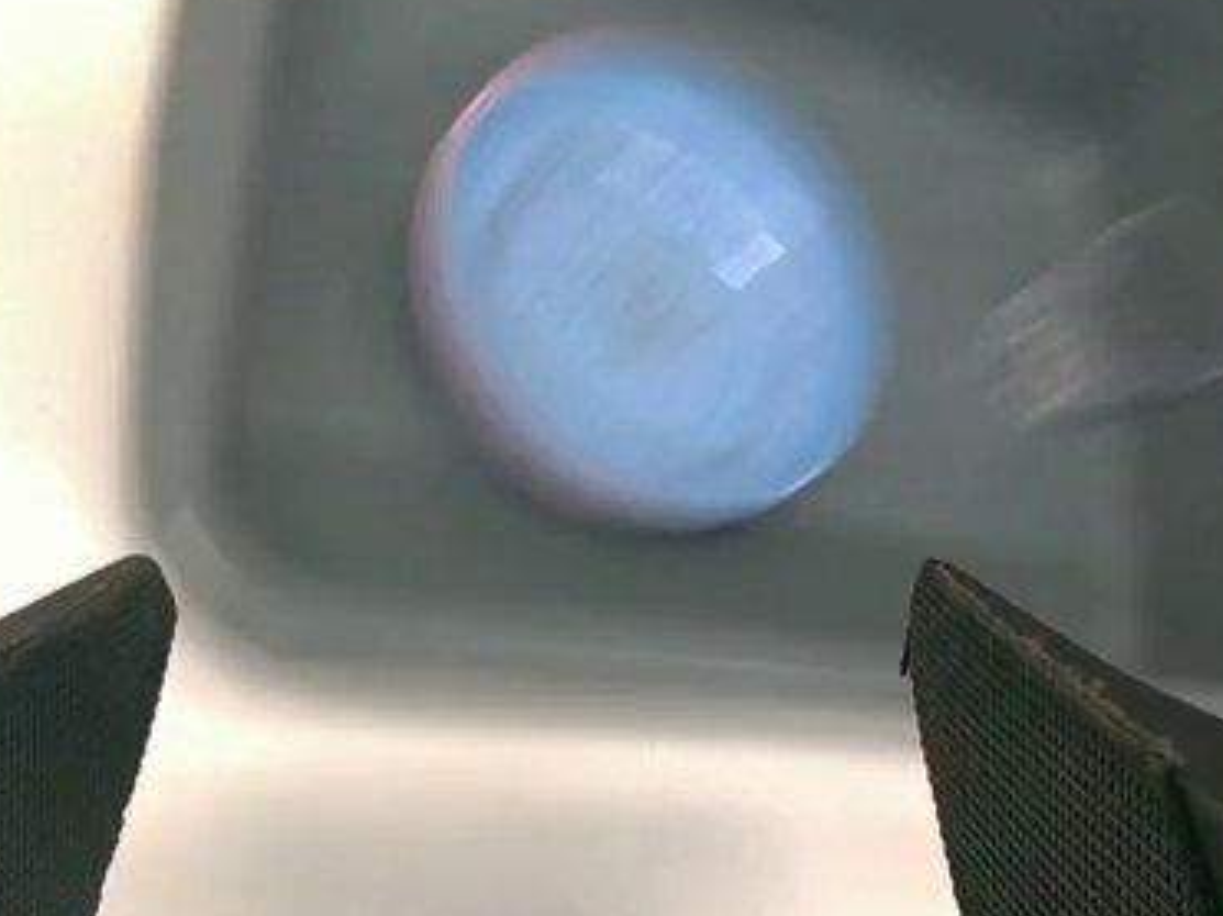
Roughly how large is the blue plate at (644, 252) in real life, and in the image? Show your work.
True span ≈ 19.0 cm
Edges: (506, 70), (789, 495)
Span in pixels = √((789 − 506)² + (495 − 70)²) = 511 px
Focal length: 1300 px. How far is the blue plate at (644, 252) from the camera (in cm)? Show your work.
Distance = focal length × true span / span in pixels = 1300 × 19.0 / 511 = 48.3 cm
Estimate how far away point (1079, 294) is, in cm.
63.2
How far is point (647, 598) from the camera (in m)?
0.495
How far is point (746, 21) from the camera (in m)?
0.591
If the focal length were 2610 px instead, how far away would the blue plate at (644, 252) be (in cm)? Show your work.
Distance = focal length × true span / span in pixels = 2610 × 19.0 / 511 = 97.0 cm
